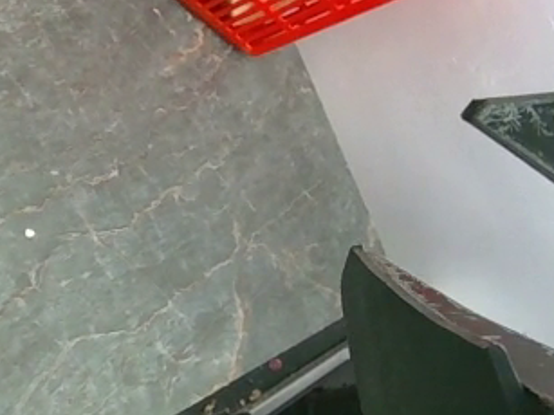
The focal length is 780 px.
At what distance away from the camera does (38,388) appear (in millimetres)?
462

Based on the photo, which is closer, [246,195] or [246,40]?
[246,195]

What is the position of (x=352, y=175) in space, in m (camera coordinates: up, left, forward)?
(0.036, -0.080, 0.891)

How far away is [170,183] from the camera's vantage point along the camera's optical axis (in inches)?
24.84

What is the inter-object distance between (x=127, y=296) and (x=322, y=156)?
35.6 centimetres

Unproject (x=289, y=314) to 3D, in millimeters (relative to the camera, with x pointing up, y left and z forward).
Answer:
(-94, -8, 699)

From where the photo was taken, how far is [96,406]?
494 millimetres

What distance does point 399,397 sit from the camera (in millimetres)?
124

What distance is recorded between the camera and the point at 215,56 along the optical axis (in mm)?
751

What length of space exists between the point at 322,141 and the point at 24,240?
0.434m

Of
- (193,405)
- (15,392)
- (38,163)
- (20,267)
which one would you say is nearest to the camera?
(15,392)

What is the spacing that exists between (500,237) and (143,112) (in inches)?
17.04

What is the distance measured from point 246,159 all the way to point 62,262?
0.262m

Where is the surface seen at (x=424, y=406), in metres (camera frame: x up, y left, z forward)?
(-0.028, -0.020, 0.114)

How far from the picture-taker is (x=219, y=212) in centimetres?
66.8

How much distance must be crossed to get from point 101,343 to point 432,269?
1.621ft

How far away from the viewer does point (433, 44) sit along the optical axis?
0.876 m

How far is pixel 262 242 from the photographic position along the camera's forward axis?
0.705 metres

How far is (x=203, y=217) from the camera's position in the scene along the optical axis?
64.9 centimetres

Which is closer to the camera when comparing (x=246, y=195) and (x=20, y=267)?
(x=20, y=267)

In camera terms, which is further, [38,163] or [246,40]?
[246,40]

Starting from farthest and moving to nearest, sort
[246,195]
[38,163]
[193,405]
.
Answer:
[246,195] → [193,405] → [38,163]

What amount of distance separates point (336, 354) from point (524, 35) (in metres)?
0.379
